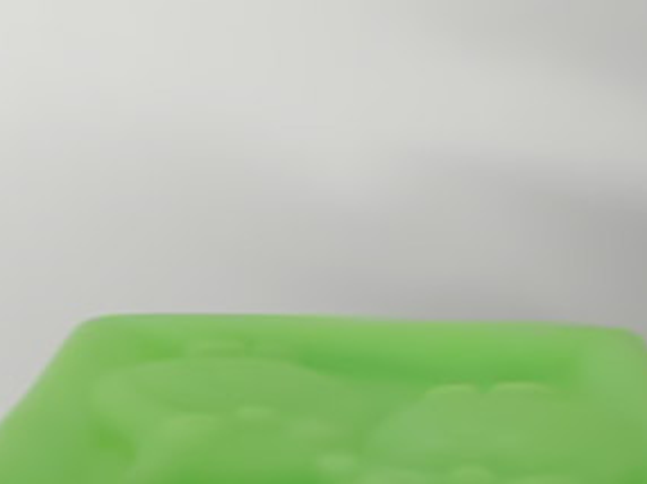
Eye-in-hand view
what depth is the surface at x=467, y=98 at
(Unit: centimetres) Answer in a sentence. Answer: The surface at x=467, y=98 is at a depth of 24.2 cm.
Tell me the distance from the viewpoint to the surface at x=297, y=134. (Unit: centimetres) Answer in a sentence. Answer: Seen from the camera, the surface at x=297, y=134 lies at a depth of 24.5 cm.
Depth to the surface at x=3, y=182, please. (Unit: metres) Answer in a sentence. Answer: From the viewpoint of this photo, the surface at x=3, y=182 is 0.249 m away.
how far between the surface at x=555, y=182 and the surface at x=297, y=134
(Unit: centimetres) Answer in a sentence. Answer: Between the surface at x=555, y=182 and the surface at x=297, y=134, the distance is 5.5 cm.
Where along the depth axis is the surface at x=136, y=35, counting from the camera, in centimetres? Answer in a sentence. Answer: The surface at x=136, y=35 is at a depth of 24.3 cm.
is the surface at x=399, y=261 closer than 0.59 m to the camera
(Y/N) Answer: Y.
